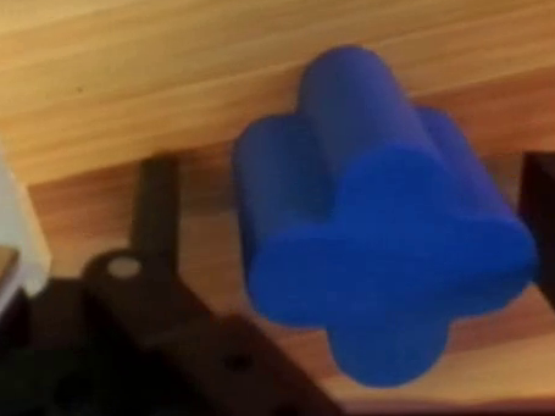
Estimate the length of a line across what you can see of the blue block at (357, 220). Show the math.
Real size ≈ 4.6 cm
Opposite edges: (271, 116), (448, 330)
Size in the image = √((448 − 271)² + (330 − 116)²) = 278 px
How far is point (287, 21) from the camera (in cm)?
15.4
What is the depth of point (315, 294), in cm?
13.4
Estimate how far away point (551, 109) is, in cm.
16.1
